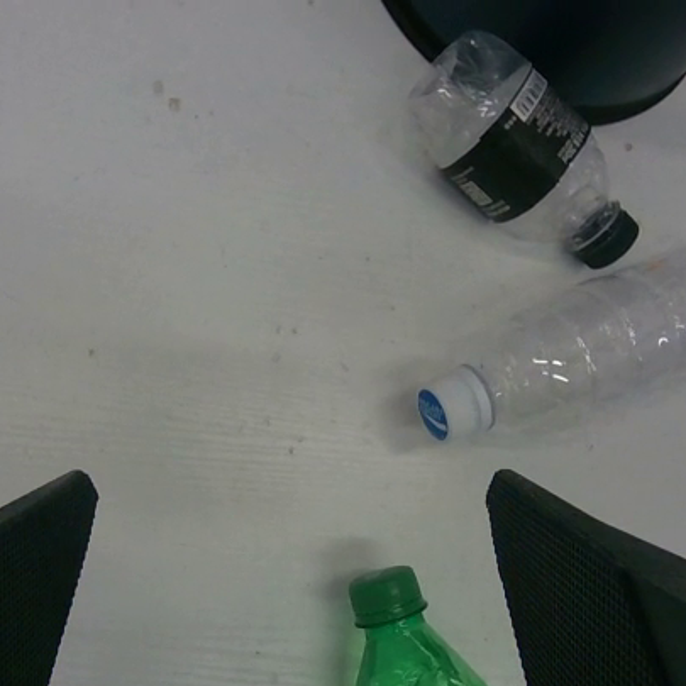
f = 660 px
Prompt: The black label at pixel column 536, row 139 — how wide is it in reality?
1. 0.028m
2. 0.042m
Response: 2. 0.042m

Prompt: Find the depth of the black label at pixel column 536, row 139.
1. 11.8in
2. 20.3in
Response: 1. 11.8in

